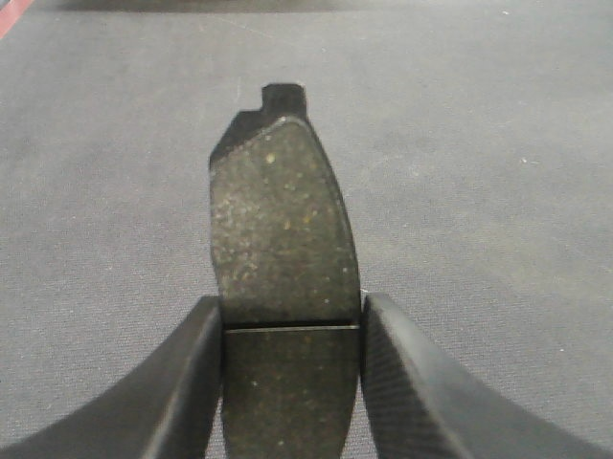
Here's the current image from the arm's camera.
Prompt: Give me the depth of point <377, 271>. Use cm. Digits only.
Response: 38.3

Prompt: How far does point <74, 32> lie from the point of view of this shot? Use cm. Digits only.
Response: 70.5

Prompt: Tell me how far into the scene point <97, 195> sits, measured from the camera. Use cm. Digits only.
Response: 44.7

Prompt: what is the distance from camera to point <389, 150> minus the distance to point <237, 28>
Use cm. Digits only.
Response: -22.5

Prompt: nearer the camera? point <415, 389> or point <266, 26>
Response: point <415, 389>

